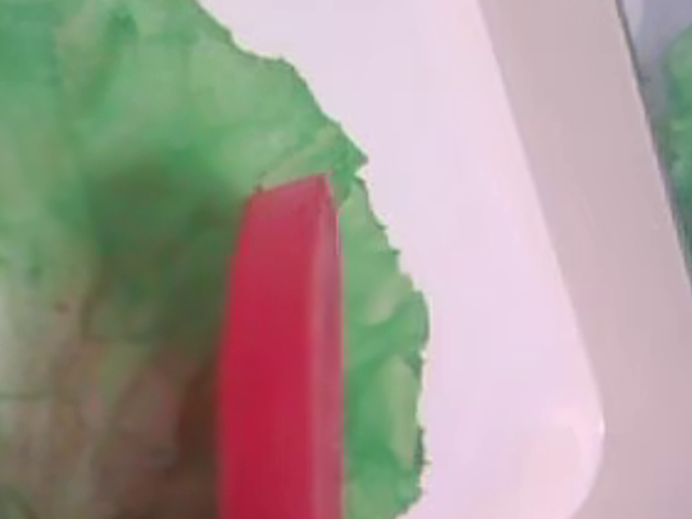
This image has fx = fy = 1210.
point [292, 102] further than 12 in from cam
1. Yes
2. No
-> 2.
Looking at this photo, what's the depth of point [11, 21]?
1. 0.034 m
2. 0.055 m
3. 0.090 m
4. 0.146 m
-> 4.
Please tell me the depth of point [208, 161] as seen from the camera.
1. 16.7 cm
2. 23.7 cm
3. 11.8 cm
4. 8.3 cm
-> 1.
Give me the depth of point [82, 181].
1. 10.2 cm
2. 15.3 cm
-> 2.
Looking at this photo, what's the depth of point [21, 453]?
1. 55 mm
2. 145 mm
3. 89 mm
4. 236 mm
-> 2.
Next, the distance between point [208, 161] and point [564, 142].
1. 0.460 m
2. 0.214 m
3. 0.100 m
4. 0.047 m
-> 3.
